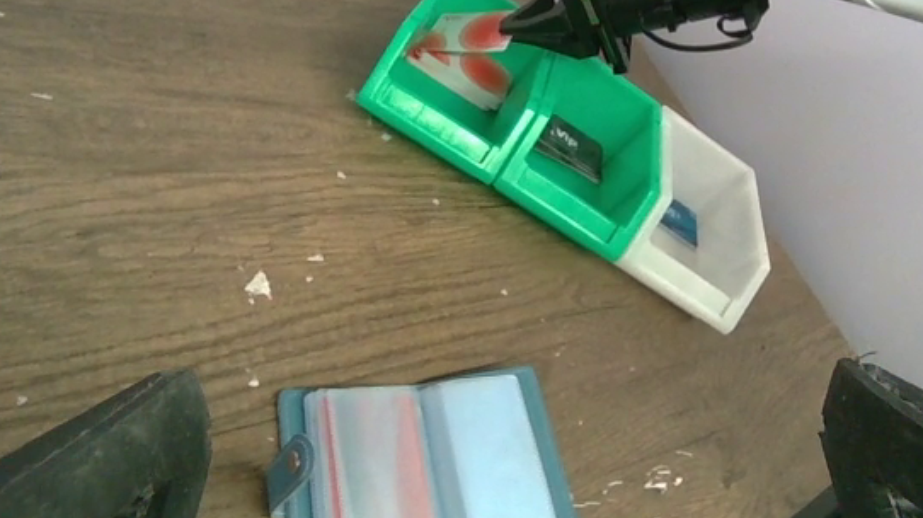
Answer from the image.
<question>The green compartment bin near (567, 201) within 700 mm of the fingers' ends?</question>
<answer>Yes.</answer>
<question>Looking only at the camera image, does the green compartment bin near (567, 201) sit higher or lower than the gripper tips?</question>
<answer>Higher.</answer>
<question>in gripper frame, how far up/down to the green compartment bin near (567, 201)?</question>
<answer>176 mm down.</answer>
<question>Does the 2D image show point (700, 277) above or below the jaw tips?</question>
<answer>Above.</answer>
